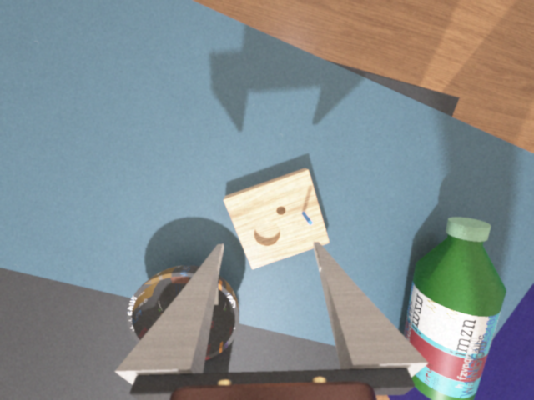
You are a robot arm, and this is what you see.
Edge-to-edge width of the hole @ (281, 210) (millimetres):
9
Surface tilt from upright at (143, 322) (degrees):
16
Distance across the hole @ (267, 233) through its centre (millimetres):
27
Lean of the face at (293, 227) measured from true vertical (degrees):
90
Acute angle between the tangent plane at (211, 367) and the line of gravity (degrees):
1
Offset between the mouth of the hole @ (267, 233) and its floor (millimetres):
7
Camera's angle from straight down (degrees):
15
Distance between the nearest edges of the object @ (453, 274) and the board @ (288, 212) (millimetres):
100
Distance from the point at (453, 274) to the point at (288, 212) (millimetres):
163
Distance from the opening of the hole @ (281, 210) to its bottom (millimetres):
7
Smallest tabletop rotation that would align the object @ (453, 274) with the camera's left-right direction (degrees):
89
